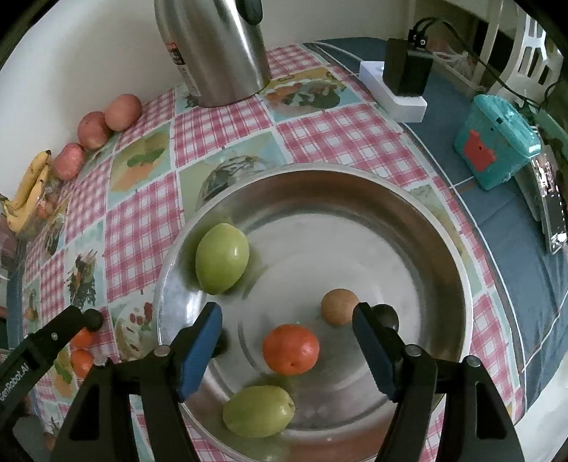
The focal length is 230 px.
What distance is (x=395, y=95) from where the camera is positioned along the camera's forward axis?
205mm

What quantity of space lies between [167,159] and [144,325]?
194 mm

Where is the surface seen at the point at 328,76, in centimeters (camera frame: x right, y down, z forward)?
(6.4, -22.9, 27.1)

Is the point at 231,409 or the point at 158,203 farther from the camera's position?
the point at 158,203

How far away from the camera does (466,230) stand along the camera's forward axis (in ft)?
0.536

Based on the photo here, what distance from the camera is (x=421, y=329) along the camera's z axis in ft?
0.448

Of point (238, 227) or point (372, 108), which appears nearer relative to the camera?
point (238, 227)

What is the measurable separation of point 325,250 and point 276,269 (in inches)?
1.65

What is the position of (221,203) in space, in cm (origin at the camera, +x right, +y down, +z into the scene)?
(-4.9, -2.1, 17.0)

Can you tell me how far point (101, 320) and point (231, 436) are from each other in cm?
18.4

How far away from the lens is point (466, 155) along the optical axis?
0.601 ft

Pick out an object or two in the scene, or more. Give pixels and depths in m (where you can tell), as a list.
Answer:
- orange fruit [291,349]: 0.124 m
- teal box [494,144]
- plugged power strip [392,95]: 0.206 m

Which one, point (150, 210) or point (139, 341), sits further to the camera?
point (150, 210)

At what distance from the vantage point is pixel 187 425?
5.16 inches

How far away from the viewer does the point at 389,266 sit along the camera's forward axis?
0.531 ft

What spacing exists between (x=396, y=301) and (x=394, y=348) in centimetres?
9.5

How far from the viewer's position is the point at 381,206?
0.164 m

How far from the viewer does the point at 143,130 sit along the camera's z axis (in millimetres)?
291
